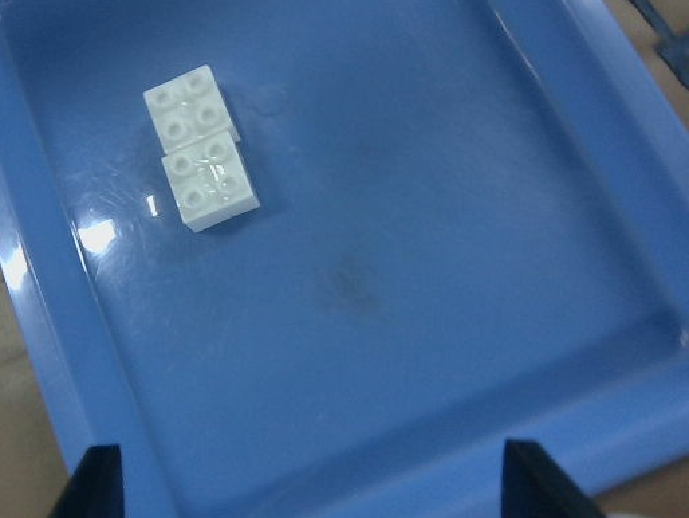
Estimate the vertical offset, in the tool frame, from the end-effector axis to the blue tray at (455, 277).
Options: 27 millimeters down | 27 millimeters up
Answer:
27 millimeters up
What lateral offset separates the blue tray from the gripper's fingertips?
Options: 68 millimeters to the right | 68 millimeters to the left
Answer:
68 millimeters to the right
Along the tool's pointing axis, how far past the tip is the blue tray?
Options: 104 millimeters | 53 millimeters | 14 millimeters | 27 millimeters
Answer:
104 millimeters
